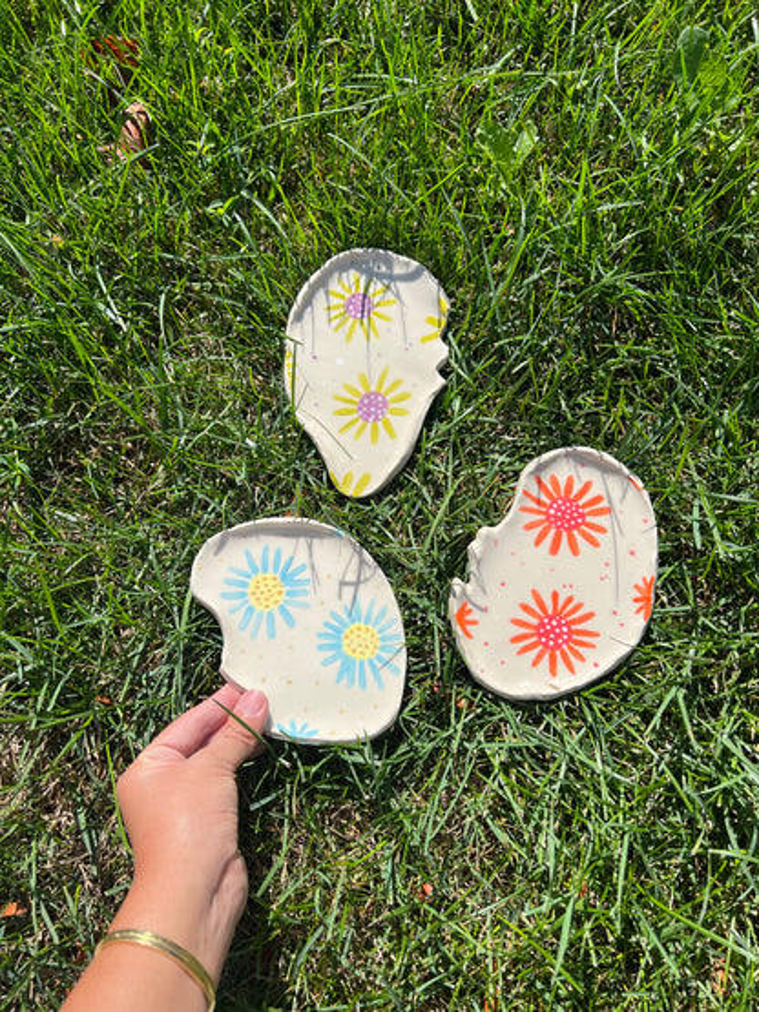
**Question:** Not the length, the width: how wide is the white ceramic dish at (559, 578), in mm?
**Answer:** ~115 mm

**Question:** Who's farther from the camera here, the white ceramic dish at (559, 578) or the gold bracelet at (170, 954)?
**Answer:** The white ceramic dish

**Question:** Length of the gold bracelet at (170, 954) (longest side), in mm?
**Answer:** ~58 mm

